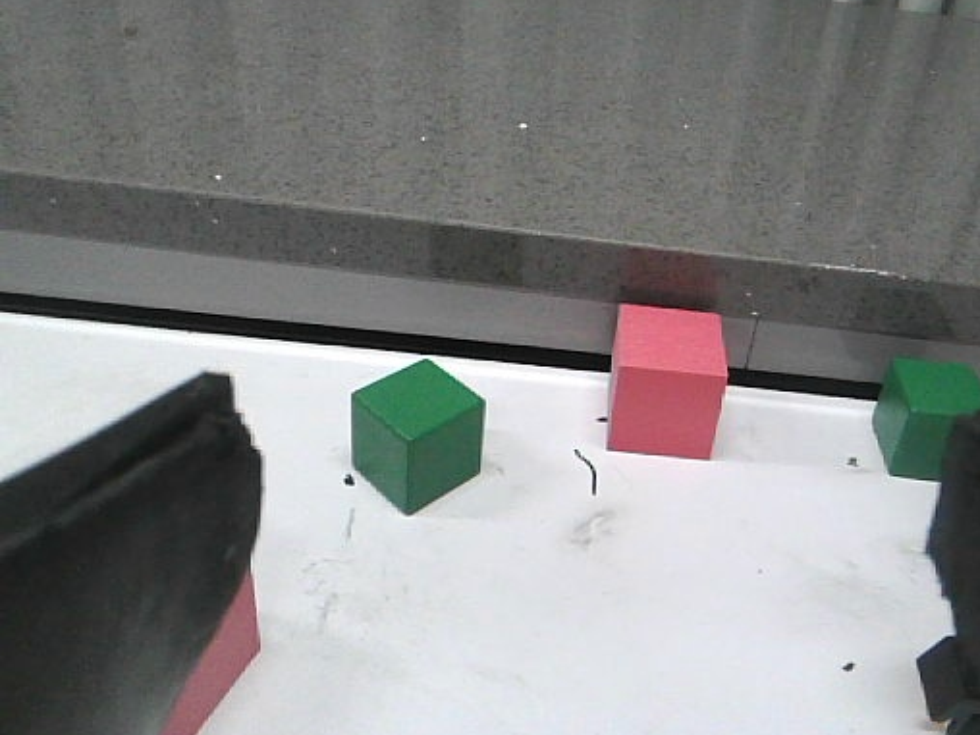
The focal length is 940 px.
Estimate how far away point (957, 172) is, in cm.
69.8
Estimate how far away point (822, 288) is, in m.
0.55
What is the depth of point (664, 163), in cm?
64.8
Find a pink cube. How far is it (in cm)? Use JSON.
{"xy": [670, 363], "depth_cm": 50.4}
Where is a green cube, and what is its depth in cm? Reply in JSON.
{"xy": [417, 421], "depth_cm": 45.8}
